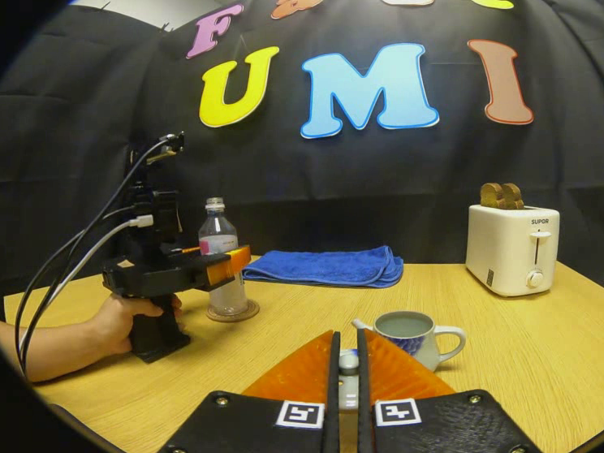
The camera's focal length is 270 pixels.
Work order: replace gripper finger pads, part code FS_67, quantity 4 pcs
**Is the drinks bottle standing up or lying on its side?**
Standing upright

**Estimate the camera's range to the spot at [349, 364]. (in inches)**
4 in

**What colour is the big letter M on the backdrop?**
The letter M is light blue.

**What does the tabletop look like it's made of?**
Light-coloured wood

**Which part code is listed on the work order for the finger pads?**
FS_67

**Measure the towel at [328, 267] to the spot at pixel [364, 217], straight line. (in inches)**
7 in

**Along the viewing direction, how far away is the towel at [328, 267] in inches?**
22 in

